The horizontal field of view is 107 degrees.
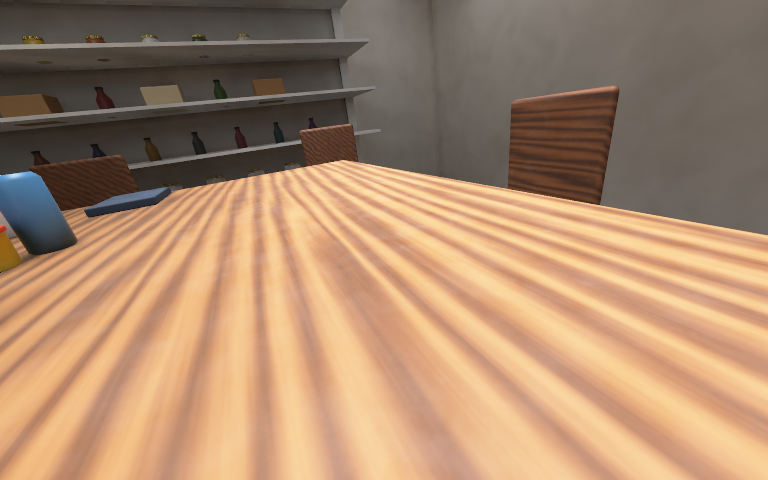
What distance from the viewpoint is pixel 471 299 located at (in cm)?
27.2

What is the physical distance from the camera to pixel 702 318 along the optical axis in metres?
0.215

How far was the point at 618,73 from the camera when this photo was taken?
6.786ft

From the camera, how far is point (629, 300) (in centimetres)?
24.3

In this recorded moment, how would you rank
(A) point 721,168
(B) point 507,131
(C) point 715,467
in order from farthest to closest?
(B) point 507,131, (A) point 721,168, (C) point 715,467

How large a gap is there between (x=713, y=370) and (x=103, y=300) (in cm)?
59.6

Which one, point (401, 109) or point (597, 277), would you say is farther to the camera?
point (401, 109)

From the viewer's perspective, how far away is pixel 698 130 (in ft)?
5.873

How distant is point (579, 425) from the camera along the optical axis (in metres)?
0.156

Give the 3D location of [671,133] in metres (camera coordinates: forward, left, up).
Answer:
(1.905, -1.923, 0.712)

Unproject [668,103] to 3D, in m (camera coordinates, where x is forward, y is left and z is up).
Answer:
(1.878, -1.876, 0.900)

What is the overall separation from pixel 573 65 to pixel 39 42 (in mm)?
3994

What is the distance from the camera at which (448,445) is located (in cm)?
15.5

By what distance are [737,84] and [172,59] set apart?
3934 mm

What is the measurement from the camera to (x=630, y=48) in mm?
1972

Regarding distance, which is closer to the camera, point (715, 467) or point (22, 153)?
point (715, 467)

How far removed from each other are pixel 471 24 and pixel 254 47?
7.420 ft

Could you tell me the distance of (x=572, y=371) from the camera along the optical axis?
0.615 feet

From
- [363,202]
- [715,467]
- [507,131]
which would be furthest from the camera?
[507,131]

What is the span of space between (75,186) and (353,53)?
2.647m

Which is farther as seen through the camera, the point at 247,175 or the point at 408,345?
the point at 247,175

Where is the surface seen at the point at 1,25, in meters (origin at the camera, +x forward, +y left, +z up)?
(2.129, 2.859, 1.603)

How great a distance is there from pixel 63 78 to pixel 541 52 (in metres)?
4.038
